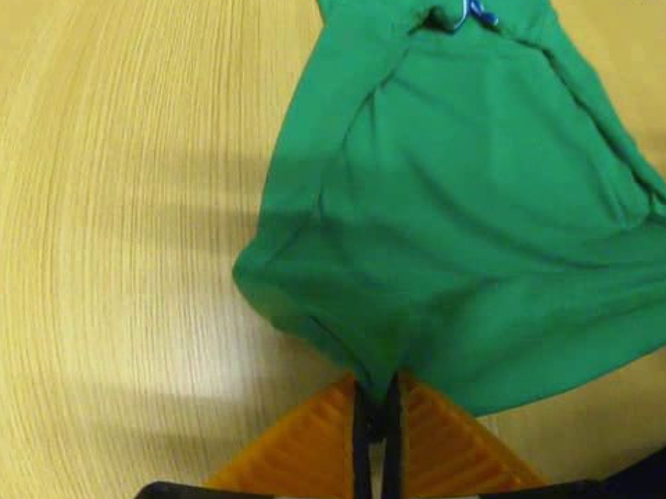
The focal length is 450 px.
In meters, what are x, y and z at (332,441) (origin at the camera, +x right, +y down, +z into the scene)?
(-0.002, 0.061, 0.113)

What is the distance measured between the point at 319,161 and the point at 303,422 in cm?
16.7

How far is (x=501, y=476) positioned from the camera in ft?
0.30

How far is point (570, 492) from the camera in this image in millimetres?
71

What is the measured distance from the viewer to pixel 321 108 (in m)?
0.25

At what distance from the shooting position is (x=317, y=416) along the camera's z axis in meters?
0.13

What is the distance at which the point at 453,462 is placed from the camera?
0.330ft

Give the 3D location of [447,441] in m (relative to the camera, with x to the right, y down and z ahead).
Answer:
(0.030, 0.062, 0.111)

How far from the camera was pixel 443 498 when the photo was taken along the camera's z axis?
79 mm

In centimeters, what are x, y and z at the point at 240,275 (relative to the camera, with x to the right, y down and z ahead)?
(-4.7, 1.5, 22.2)

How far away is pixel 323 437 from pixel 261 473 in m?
0.02

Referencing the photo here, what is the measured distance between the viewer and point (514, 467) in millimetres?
93

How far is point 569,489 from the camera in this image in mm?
72

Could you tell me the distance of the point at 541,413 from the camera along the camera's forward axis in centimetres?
23.1

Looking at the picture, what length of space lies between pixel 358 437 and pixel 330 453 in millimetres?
11
